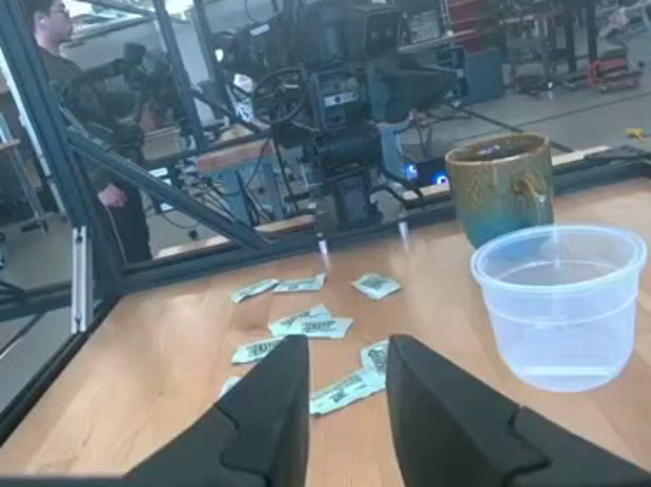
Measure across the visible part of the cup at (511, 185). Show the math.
Real size: about 9.3 cm
Opposite edges: (455, 199), (551, 176)
Size in pixels = sqrt((551 - 455)^2 + (199 - 176)^2) = 99 px
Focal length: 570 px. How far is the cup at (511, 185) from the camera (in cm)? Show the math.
Distance from the camera = focal length * real size / size in pixels = 570 * 9.3 / 99 = 53.5 cm
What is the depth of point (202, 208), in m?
0.807
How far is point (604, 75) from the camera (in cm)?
436.5
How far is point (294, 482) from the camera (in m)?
0.078
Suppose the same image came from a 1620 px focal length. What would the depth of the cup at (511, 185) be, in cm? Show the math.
Distance from the camera = focal length * real size / size in pixels = 1620 * 9.3 / 99 = 152.2 cm
